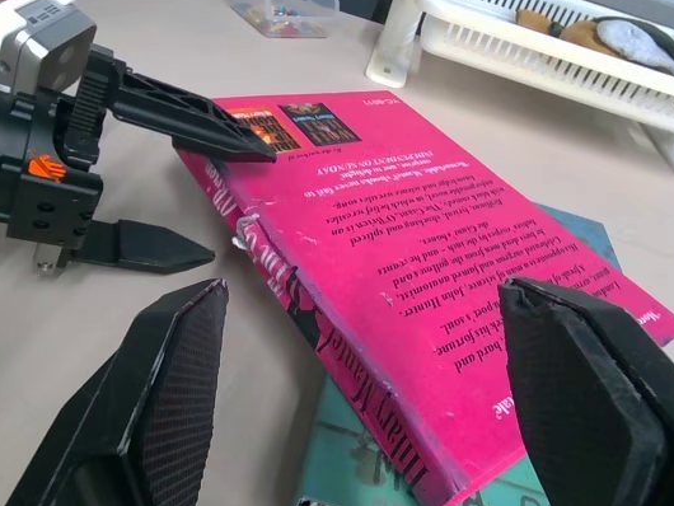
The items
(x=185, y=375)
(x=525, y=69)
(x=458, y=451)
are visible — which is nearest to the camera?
(x=185, y=375)

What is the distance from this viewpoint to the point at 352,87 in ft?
1.636

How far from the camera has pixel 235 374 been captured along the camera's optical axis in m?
0.224

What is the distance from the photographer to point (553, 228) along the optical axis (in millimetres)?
284

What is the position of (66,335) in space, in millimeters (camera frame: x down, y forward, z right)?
(36, 214, -118)

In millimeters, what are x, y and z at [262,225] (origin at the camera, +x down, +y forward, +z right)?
(-12, 223, -33)

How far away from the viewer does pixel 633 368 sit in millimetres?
67

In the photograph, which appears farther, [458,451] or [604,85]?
[604,85]

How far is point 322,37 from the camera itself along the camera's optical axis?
1.930 ft

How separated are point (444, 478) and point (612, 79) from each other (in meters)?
0.459

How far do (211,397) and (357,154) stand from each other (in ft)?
0.711

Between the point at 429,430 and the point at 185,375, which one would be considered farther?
the point at 429,430

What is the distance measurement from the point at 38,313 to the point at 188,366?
0.179 m

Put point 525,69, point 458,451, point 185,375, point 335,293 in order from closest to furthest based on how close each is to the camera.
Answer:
point 185,375
point 458,451
point 335,293
point 525,69

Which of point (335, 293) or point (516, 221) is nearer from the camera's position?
point (335, 293)

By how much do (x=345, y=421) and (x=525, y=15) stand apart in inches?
24.41

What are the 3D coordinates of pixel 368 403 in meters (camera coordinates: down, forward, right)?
(0.055, 0.183, 0.011)

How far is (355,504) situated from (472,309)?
0.092 meters

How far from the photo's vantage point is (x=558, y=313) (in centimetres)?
8.0

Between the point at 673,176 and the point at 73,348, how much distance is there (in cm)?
60.2

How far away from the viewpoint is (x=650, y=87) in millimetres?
477

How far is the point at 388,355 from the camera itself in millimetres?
187

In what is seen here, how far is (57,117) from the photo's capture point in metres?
0.190
